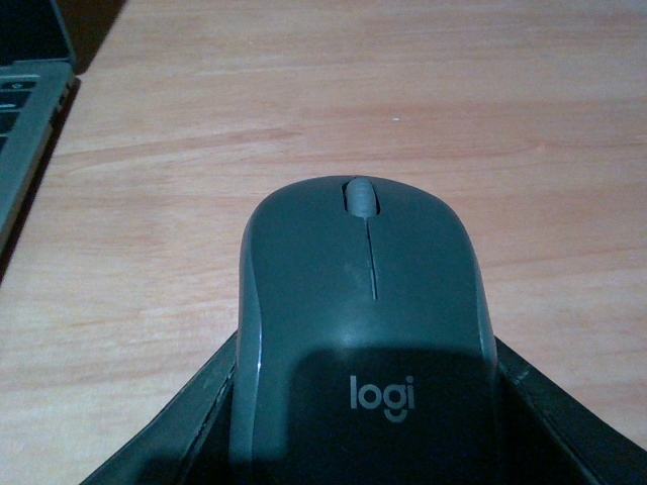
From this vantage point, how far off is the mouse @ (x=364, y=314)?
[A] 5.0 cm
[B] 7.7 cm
B
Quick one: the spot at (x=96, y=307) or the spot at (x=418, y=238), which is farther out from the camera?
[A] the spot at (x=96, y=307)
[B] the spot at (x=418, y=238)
A
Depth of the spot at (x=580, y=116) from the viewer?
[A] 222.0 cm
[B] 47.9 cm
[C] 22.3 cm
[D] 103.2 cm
C
